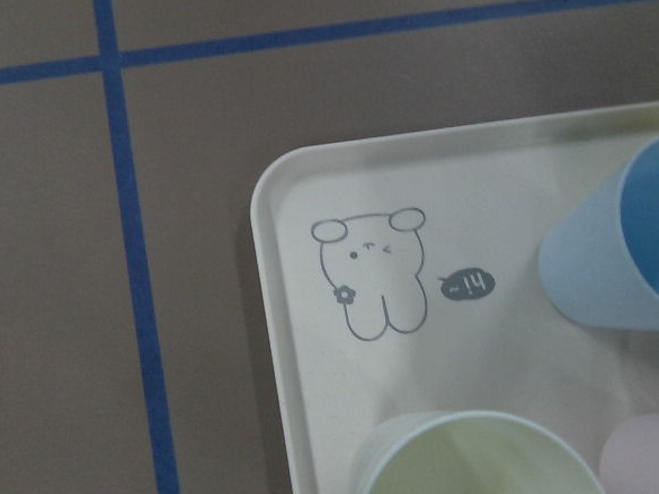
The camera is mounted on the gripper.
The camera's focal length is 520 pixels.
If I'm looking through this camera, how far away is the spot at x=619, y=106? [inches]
Estimated at 11 in.
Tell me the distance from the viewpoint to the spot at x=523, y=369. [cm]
Estimated at 25 cm.
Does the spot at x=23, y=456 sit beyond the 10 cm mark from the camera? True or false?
true
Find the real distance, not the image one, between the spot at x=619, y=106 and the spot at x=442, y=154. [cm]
Close to 10 cm.
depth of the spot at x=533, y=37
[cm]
Somewhere near 29 cm.
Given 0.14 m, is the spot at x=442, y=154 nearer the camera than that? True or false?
false
